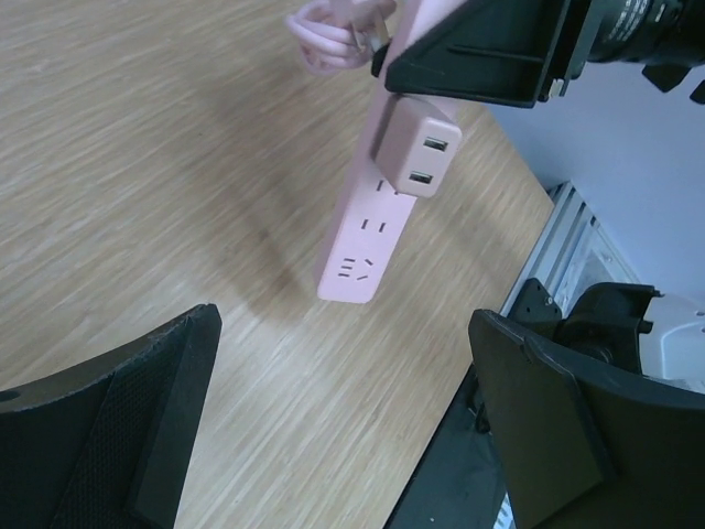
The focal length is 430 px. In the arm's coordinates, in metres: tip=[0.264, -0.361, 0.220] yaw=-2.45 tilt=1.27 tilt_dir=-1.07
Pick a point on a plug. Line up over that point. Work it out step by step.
Plug: pixel (420, 143)
Where the gripper would land: (201, 372)
Offset right in the picture ≈ 0.045 m
Offset up in the picture ≈ 0.091 m
Picture right, in the arm's axes = (cos(yaw), sin(yaw)) = (cos(-2.45), sin(-2.45)) = (-0.770, -0.638)
Picture up, in the arm's axes = (-sin(yaw), cos(yaw)) = (0.638, -0.770)
Move = offset right × picture right + offset up × picture up = 0.045 × (-0.770, -0.638) + 0.091 × (0.638, -0.770) = (0.023, -0.099) m
New position = tip + move = (0.264, -0.361) + (0.023, -0.099) = (0.287, -0.460) m
Distance to move = √(0.023² + (-0.099)²) = 0.102 m
Lined up before moving (within 0.02 m)? 0.102 ≥ 0.02, so no
